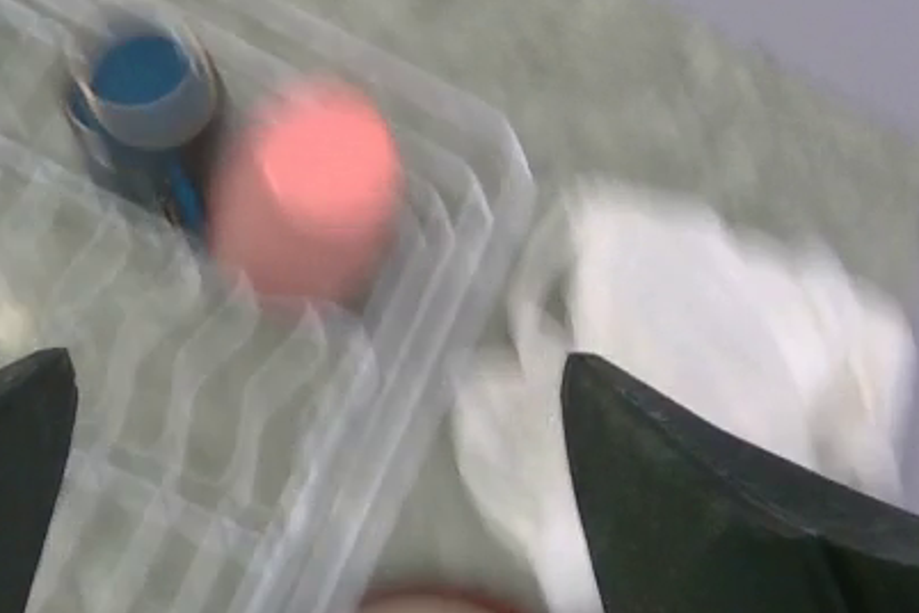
I'd like to know the width of the pink cup at (x=309, y=184). Report lengths in mm. Number only.
68

what depth is the dark navy cup at (x=147, y=94) at
Report lengths in mm. Number only.
342

Need depth of the pink cup at (x=309, y=184) from the camera. Report lengths in mm. Number only.
319

